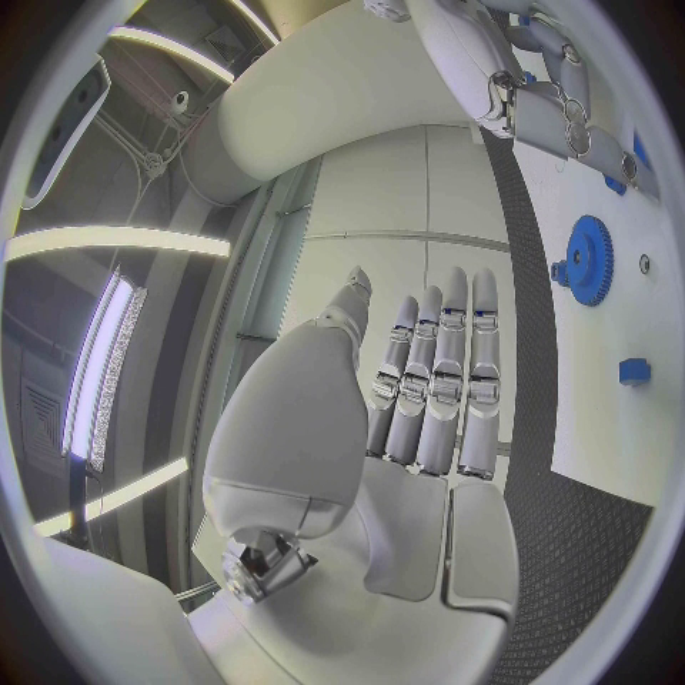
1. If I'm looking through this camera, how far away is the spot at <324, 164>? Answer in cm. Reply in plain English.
135 cm from the camera.
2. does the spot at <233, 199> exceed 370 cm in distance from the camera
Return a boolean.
false
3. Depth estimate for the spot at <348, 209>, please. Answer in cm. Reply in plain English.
The spot at <348, 209> sits about 118 cm away.
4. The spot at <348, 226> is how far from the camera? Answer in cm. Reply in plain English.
The camera is 115 cm from the spot at <348, 226>.
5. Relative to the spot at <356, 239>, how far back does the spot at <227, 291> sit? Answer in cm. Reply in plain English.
By about 51 cm.
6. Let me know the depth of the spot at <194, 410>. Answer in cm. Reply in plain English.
Roughly 144 cm from the viewpoint.
